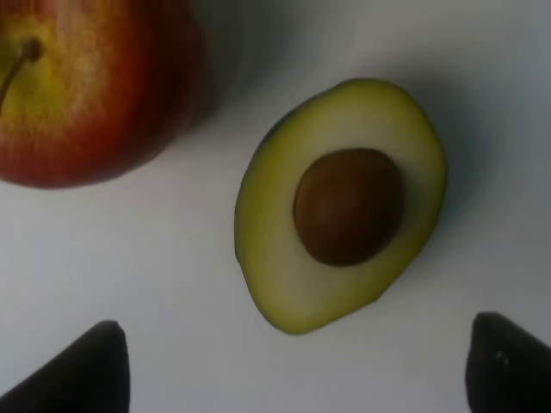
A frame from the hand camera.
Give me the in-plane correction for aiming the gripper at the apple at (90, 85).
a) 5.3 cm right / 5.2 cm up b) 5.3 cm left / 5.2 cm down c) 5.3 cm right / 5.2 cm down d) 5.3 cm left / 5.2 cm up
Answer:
d)
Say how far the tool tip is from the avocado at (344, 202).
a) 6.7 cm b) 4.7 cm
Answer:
b)
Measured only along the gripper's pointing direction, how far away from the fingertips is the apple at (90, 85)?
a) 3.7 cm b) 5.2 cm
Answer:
a)
